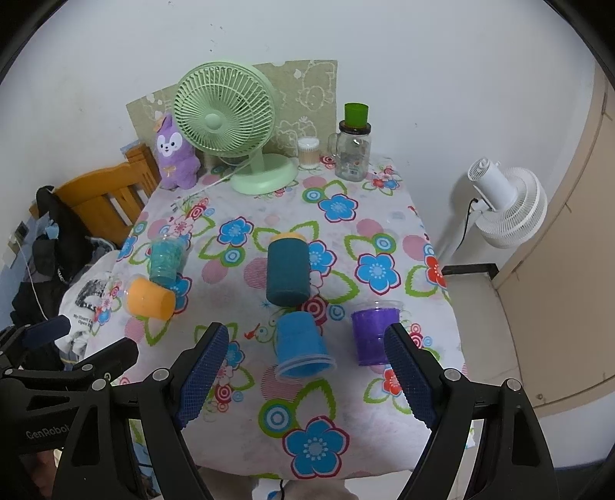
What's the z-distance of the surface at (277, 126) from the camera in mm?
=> 564 millimeters
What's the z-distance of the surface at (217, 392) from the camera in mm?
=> 290 millimeters
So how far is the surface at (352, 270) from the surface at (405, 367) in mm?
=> 315 millimeters
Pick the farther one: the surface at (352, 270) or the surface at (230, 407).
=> The surface at (352, 270)
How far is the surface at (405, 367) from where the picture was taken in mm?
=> 89 millimeters
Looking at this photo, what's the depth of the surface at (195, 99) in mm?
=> 310 millimeters
